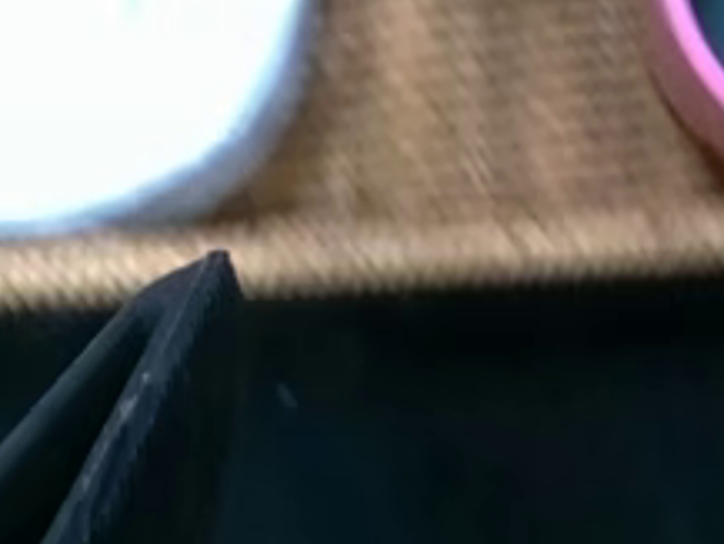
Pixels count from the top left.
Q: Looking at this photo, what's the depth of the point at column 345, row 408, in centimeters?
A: Depth: 24.3 cm.
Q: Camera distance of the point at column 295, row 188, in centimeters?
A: I'd say 23.8 cm.
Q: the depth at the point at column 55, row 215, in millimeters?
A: Its depth is about 196 mm.
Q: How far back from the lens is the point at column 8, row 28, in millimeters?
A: The camera is 206 mm from the point at column 8, row 28.
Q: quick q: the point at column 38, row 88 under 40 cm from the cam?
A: Yes.
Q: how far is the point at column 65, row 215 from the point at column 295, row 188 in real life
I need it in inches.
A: Estimated: 2.2 in.
